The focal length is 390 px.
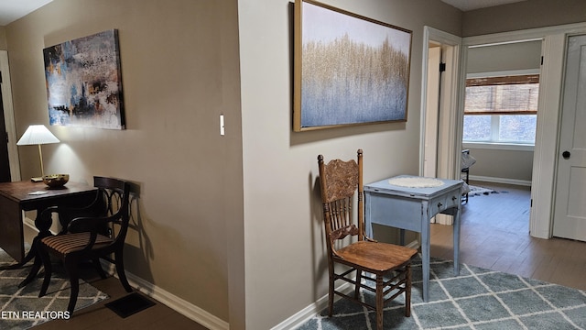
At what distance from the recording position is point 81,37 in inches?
124

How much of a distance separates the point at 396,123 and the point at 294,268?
1.54 meters

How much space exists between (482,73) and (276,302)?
20.5ft

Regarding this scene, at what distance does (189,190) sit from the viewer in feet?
7.97

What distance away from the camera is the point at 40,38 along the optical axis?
375 centimetres

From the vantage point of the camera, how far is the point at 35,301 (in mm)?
2760

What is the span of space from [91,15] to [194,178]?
1.68 metres

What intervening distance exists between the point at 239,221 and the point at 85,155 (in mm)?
2072

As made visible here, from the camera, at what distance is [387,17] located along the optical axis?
9.61 feet

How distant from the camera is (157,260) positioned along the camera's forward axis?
2758 millimetres

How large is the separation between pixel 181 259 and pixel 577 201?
3.71 meters

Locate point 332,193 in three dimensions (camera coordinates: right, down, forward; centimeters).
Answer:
(25, 18, 244)

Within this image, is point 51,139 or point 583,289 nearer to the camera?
point 583,289

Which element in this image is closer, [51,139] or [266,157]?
[266,157]

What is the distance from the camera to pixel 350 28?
2.52 meters

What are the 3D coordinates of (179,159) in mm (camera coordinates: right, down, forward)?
(-714, -37, 2465)

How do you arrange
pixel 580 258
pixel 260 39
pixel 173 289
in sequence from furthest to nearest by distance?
1. pixel 580 258
2. pixel 173 289
3. pixel 260 39

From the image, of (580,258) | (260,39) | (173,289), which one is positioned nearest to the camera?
(260,39)

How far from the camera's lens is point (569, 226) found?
12.7 ft

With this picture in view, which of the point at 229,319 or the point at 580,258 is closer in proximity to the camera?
the point at 229,319

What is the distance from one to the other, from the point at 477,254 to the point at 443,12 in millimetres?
2269

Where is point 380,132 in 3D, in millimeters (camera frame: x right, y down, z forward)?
(675, -251, 3037)

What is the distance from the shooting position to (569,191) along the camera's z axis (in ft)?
12.6
